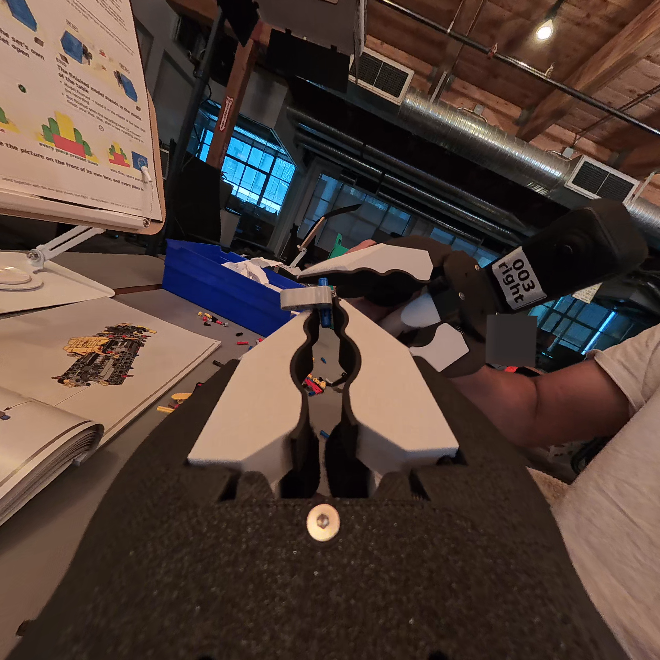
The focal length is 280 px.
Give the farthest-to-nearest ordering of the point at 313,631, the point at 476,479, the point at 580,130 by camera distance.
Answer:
the point at 580,130, the point at 476,479, the point at 313,631

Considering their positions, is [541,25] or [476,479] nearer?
[476,479]

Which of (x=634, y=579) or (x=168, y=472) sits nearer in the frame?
(x=168, y=472)

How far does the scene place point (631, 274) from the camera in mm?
4596

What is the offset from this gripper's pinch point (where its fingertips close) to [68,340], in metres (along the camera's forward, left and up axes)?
(0.166, 0.300, -0.026)

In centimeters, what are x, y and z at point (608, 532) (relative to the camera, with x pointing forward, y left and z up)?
(25.4, -25.5, -18.6)

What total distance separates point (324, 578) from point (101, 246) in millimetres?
3509

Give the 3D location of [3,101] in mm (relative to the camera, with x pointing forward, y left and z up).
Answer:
(265, 313, 219)

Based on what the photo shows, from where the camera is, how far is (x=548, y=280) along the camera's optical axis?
179mm

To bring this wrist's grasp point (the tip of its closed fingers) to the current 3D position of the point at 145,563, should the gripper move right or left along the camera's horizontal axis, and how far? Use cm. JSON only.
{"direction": "left", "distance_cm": 3.0}

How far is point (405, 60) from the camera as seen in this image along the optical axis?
3.495 m

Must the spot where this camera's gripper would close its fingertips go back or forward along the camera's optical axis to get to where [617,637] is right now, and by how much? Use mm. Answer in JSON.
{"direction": "forward", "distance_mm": 68}

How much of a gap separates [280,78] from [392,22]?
2.445 metres

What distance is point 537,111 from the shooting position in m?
3.217

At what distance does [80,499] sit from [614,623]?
0.420 m

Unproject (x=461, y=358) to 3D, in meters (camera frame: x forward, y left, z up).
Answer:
(0.181, -0.086, -0.018)

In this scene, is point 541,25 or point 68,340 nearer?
point 68,340

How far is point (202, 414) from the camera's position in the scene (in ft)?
0.245

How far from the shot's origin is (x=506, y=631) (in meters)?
0.039

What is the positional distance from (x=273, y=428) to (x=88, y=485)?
0.718 ft

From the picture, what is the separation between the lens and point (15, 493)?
15.7cm

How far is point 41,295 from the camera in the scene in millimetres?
372

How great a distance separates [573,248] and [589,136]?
16.459 ft

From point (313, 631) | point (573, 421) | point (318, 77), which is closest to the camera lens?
point (313, 631)

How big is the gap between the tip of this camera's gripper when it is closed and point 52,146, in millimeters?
394

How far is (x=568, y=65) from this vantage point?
270.1cm

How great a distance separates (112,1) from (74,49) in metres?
0.127
